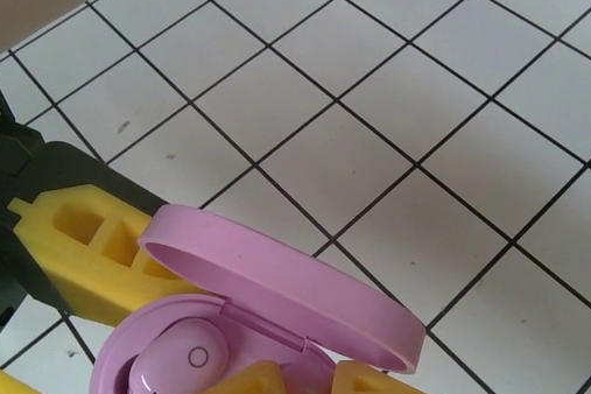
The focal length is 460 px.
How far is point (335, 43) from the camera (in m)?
0.462
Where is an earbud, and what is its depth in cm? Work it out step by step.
Location: (187, 358)
Opposite edges: (128, 388), (224, 338)
Size in the image = sqrt((224 - 128)**2 + (388 - 338)**2) = 108 px
Real size ~ 2.1 cm
Distance from the camera = focal length * real size / size in the image = 460 * 2.1 / 108 = 8.9 cm
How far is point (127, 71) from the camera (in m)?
0.471
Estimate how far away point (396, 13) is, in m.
0.472
